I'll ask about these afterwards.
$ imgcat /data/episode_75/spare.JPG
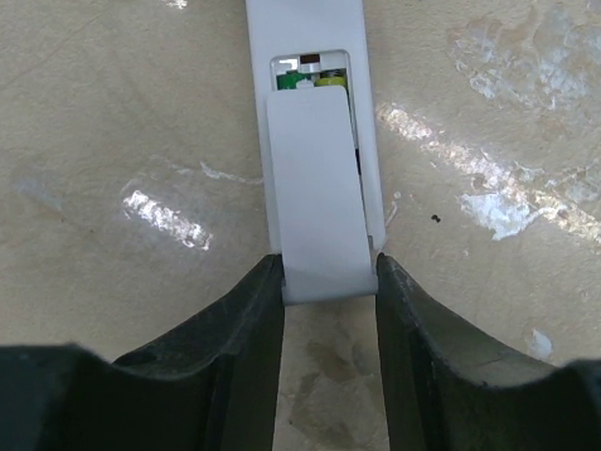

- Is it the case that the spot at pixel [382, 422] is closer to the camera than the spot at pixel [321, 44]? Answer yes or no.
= No
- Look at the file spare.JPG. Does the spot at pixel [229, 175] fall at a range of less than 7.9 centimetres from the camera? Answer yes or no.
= No
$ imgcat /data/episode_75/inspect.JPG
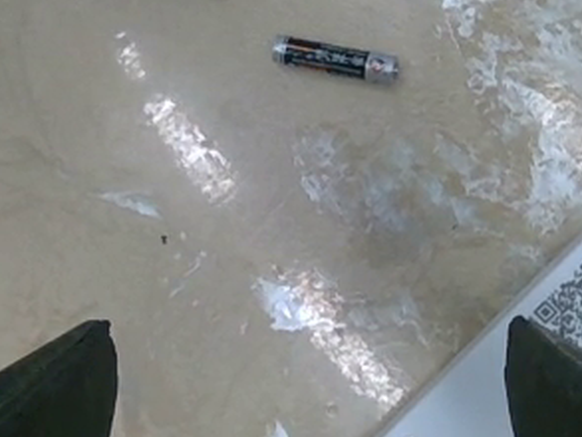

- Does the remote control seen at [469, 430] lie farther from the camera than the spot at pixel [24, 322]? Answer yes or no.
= No
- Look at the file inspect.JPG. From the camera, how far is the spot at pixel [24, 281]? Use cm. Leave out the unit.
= 30.4
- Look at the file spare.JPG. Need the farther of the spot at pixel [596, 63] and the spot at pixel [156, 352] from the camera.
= spot at pixel [596, 63]
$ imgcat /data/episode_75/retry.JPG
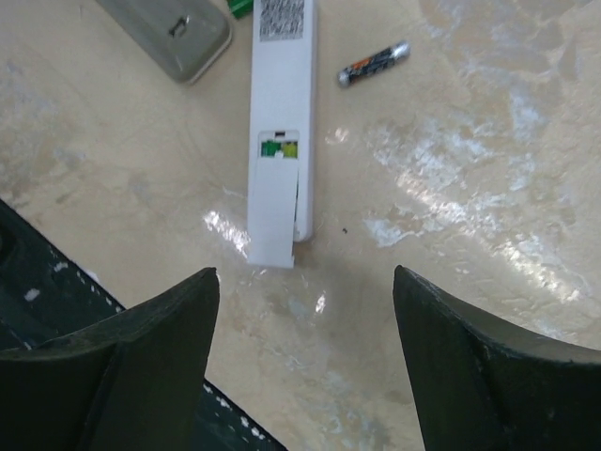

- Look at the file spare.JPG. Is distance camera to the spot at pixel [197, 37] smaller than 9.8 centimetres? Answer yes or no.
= No
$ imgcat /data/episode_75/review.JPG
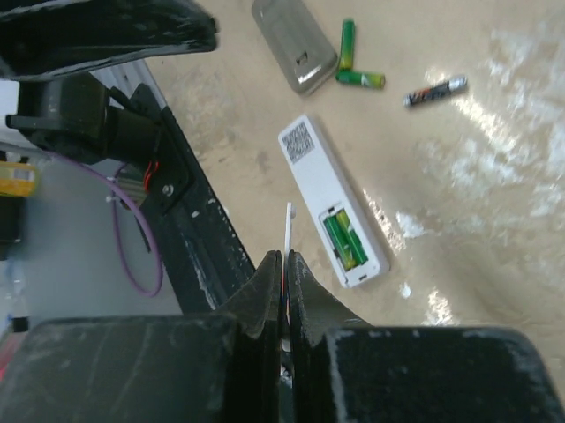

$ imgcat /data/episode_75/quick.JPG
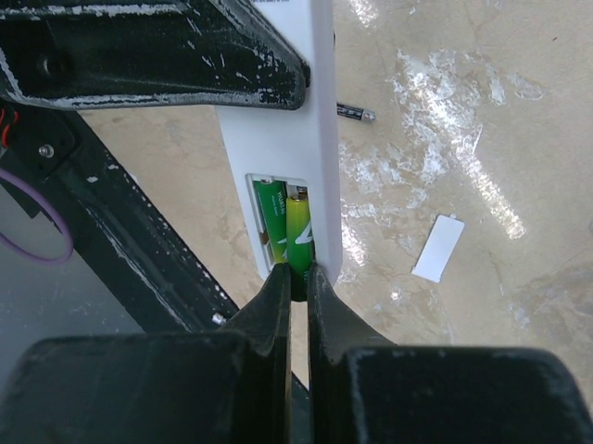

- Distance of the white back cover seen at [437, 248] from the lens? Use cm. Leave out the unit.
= 32.6
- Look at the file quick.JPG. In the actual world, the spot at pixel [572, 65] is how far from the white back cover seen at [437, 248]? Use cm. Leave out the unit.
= 17.1
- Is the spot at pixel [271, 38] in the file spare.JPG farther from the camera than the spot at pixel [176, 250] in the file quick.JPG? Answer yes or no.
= No
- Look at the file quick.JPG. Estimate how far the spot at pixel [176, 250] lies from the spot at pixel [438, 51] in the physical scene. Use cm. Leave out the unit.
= 30.3
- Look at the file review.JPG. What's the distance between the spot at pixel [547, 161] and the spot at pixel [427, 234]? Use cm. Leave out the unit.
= 8.4
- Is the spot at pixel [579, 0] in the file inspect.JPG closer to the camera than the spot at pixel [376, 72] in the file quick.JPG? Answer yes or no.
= Yes
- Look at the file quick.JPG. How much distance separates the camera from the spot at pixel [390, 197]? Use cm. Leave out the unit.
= 32.3
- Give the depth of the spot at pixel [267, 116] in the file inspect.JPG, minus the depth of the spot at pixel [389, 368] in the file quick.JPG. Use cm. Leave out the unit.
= 24.6
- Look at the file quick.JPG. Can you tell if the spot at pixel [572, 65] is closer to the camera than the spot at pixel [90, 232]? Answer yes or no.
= Yes
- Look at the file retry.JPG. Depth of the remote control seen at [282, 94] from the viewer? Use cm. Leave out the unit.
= 20.7
